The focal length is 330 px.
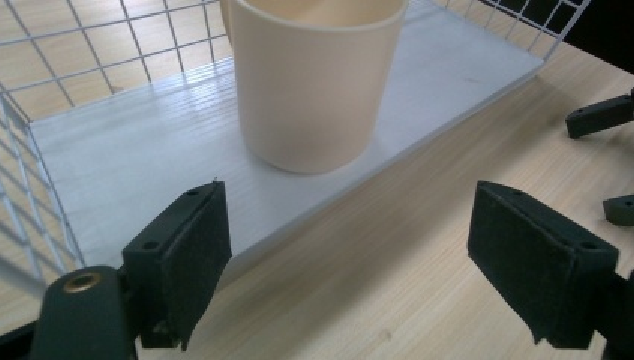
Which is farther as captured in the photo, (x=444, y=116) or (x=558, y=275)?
(x=444, y=116)

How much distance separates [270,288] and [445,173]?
0.144 m

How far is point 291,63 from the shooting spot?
0.136m

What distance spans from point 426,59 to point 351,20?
133 millimetres

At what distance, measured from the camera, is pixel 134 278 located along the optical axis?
65mm

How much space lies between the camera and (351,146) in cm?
18.6

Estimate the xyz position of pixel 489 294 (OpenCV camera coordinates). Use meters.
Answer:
(0.094, 0.063, 0.177)

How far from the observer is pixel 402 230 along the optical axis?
0.197m

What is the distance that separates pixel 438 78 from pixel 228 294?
0.756 ft

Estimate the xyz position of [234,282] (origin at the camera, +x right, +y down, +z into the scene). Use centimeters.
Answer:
(-4.3, 5.3, 16.8)

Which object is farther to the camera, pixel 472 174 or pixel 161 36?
pixel 161 36

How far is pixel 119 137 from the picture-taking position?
19.9 cm

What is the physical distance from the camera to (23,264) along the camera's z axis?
16.2cm

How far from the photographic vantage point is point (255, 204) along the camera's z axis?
0.179 m

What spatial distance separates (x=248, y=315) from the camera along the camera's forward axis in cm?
15.8

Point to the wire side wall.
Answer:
(29, 173)

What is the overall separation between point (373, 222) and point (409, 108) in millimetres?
97

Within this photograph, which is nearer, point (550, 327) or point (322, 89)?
point (550, 327)
